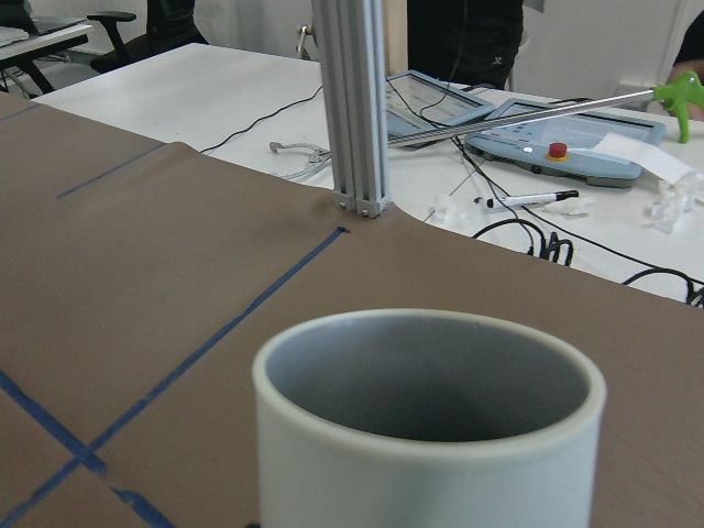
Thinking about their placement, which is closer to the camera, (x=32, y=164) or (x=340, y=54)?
(x=340, y=54)

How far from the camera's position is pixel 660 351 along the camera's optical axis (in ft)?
1.395

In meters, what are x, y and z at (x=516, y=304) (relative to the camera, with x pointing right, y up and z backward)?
(0.154, -0.040, -0.482)

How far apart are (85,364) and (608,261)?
62.3 cm

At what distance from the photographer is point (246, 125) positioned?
1.103 metres

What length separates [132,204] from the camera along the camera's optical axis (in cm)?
68.4

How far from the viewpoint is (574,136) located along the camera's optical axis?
2.897 feet

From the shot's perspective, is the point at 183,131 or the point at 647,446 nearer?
the point at 647,446

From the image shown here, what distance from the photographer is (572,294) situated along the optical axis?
48.6 centimetres

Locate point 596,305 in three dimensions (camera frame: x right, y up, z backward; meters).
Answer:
(0.226, -0.040, -0.473)

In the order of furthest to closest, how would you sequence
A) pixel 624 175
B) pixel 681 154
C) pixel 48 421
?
1. pixel 681 154
2. pixel 624 175
3. pixel 48 421

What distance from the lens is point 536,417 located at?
12.0cm

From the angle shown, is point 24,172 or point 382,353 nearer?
point 382,353

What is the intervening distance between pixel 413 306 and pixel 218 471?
0.741 ft

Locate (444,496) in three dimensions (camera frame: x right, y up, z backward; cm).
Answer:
(1.4, -3.6, -7.9)

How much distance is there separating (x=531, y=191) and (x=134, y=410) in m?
0.649

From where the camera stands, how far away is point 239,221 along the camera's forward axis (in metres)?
0.631

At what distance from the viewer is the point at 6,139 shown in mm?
892

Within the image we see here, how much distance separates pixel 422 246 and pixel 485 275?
0.079m

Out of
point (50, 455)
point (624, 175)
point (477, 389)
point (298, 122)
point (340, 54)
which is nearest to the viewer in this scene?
point (477, 389)

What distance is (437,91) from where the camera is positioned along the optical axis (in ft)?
3.574

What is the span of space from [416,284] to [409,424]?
0.382 metres

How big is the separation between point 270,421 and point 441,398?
0.191ft
